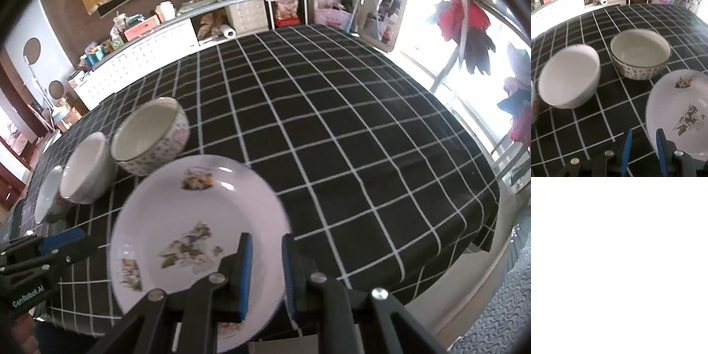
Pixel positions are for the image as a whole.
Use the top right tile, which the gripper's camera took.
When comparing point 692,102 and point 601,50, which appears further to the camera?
point 601,50

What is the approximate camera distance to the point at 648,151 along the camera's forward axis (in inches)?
5.82

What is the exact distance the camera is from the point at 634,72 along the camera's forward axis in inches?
6.53

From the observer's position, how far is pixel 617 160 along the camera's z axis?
69 millimetres

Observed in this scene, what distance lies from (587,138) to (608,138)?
0.115ft

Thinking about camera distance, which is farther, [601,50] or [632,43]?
[601,50]

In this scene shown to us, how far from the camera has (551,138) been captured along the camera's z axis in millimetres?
167

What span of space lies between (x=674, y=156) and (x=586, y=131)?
5.70 inches

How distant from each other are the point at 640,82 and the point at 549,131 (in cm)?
19.8

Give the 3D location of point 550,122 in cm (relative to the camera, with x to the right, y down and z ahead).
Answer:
(-13.5, 5.9, 18.2)

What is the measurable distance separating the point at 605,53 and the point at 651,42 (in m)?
0.105

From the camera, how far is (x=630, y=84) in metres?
0.207

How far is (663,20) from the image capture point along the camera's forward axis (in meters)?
0.334

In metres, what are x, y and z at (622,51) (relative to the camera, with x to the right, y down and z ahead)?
(0.004, -0.067, 0.200)

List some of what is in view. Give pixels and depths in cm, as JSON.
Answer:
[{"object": "patterned bowl", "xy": [639, 51], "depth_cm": 20.1}, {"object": "cloth", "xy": [687, 38], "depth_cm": 28.1}]

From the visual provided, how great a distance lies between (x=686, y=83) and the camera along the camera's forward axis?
7.18 inches

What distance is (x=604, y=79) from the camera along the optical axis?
0.217 meters

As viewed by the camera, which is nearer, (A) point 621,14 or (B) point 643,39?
(B) point 643,39
